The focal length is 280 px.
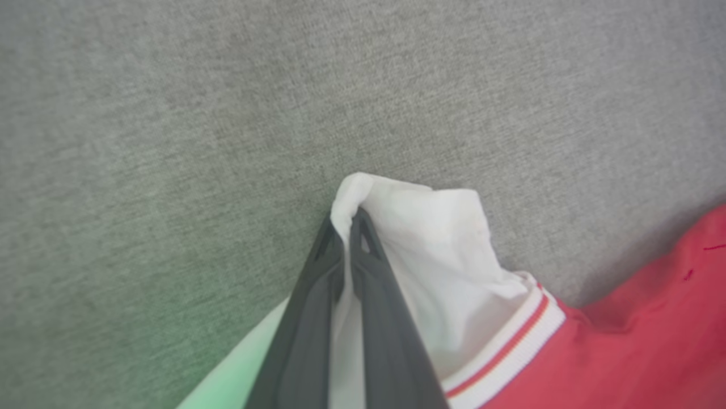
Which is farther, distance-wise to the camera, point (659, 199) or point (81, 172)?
point (659, 199)

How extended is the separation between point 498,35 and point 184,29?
0.098m

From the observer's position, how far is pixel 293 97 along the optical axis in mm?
83

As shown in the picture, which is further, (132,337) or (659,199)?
(659,199)

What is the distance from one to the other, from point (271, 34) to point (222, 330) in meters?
0.090

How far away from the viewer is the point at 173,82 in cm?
7.8

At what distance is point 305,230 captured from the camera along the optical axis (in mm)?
86

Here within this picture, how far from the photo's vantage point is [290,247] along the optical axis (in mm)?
85

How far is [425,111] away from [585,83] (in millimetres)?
65

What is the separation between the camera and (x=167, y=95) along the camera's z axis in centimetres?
7.8

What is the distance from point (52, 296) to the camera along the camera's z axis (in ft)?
0.246

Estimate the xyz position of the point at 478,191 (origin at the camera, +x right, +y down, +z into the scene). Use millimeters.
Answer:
(40, -1, 95)

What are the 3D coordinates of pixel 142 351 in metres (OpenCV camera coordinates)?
(-0.065, 0.047, 0.080)

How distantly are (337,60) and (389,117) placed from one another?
0.023 meters

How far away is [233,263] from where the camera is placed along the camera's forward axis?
8.3 cm

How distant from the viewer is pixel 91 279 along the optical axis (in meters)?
0.076

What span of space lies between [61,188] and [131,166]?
0.021 metres

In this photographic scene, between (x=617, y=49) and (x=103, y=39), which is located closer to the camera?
(x=103, y=39)

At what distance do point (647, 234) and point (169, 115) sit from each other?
18.2cm

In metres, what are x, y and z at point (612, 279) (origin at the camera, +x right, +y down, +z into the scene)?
(0.103, 0.035, 0.110)

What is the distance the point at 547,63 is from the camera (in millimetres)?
97
